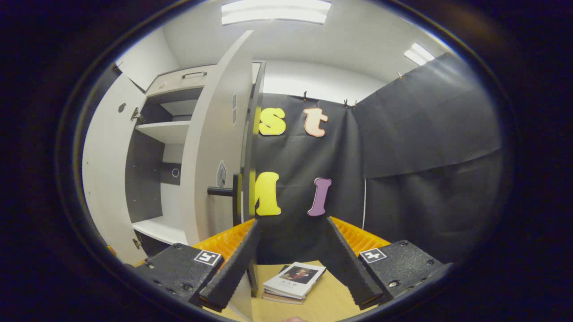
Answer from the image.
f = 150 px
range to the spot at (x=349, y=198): 830 millimetres
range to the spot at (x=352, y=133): 945 millimetres
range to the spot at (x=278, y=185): 799 millimetres
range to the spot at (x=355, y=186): 839 millimetres
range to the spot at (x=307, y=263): 737 millimetres
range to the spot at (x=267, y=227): 757 millimetres
